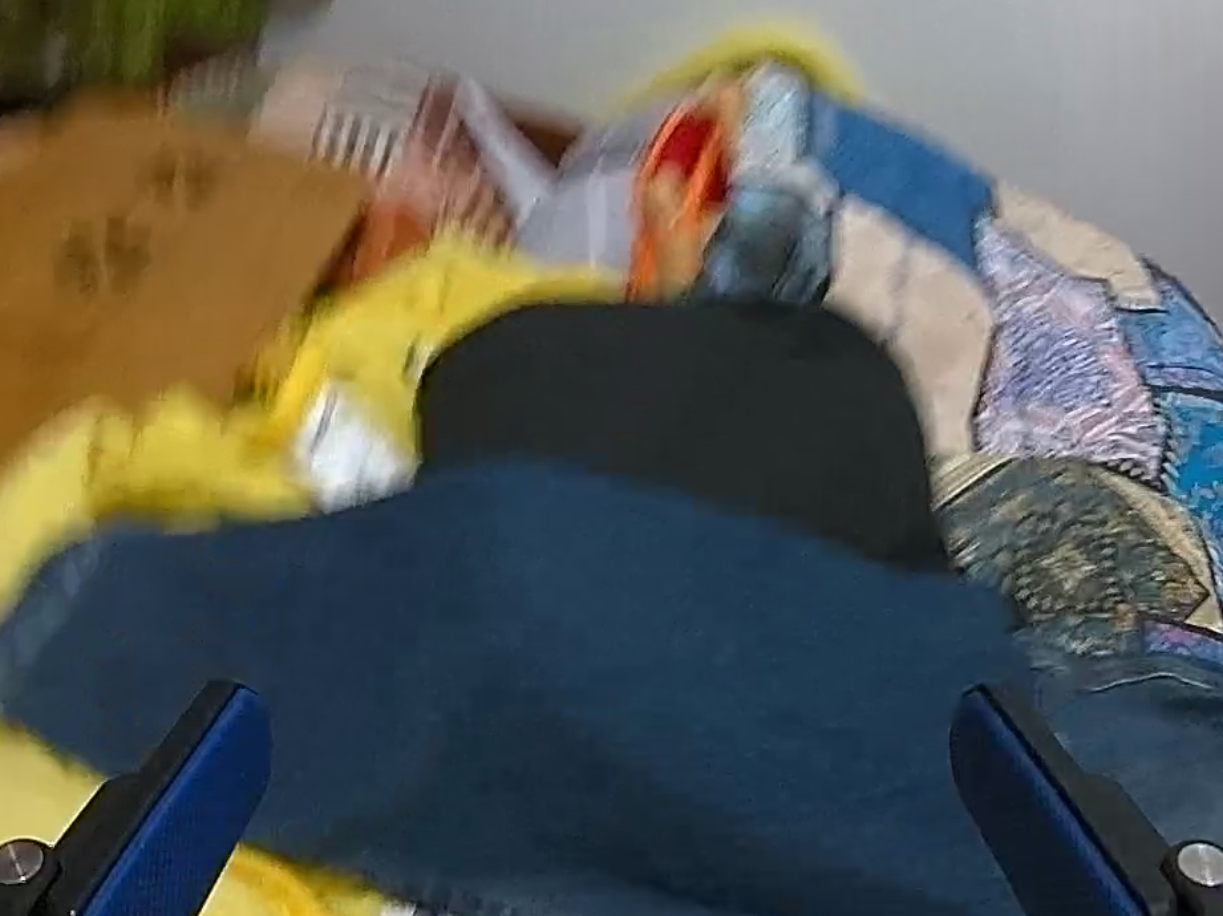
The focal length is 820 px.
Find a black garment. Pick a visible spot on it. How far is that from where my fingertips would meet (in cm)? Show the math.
Where the fingertips would meet: at (609, 670), depth ≈ 13.1 cm
Black garment: at (781, 414), depth ≈ 32.5 cm
Forward = object depth - fingertip depth = 32.5 - 13.1 = 19.4 cm
Right of the fingertips ≈ 6.9 cm
Down from the fingertips ≈ -5.2 cm
Distance = √(forward² + right² + down²) = √(19.4² + 6.9² + (-5.2)²) = 21.2 cm
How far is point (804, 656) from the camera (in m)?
0.253
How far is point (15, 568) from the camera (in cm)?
28.5
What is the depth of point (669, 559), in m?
0.260
